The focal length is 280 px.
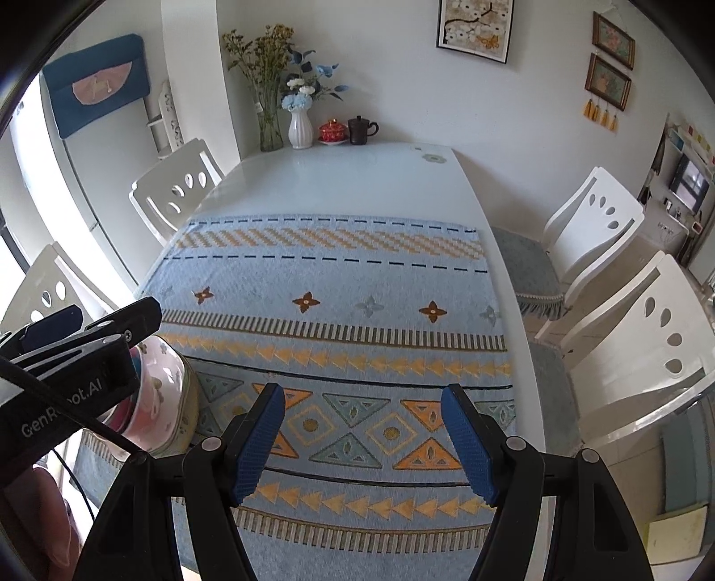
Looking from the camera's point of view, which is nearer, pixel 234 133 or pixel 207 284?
pixel 207 284

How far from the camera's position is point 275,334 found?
1.308ft

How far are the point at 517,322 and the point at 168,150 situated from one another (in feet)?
4.529

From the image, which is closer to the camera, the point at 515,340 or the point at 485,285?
the point at 515,340

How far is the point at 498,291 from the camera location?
45.0cm

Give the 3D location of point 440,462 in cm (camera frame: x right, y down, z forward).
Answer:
(9.6, 17.4, 29.1)

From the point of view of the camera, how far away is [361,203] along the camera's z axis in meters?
0.612

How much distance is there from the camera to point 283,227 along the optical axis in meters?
0.558

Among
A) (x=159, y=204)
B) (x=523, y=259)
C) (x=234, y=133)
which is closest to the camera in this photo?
(x=159, y=204)

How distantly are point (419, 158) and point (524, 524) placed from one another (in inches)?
38.53

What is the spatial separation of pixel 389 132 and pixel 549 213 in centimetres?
81.9

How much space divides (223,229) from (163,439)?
0.484 m

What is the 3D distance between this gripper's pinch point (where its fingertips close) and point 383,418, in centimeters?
21.9

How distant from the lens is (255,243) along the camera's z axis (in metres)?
0.528

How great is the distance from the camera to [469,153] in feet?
2.970

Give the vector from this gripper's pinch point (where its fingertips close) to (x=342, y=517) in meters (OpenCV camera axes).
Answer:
(-0.022, 0.190, 0.124)

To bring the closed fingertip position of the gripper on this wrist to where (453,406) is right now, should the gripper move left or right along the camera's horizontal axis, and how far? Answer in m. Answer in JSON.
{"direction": "right", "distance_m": 0.037}

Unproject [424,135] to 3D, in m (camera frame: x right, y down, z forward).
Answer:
(0.246, -0.709, 0.878)

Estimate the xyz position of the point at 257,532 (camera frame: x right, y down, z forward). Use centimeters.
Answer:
(-12.2, 25.4, 23.4)

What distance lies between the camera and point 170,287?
461 mm

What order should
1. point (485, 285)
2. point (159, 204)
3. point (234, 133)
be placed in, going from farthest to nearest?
point (234, 133) > point (159, 204) > point (485, 285)

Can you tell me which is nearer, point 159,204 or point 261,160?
point 159,204

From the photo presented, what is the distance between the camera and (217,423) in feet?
1.031

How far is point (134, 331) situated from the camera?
0.095 metres

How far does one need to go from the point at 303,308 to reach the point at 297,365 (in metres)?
0.100

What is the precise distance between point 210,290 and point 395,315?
33.5 centimetres

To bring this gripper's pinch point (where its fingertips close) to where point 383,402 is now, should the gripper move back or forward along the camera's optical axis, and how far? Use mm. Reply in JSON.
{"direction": "forward", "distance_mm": 211}
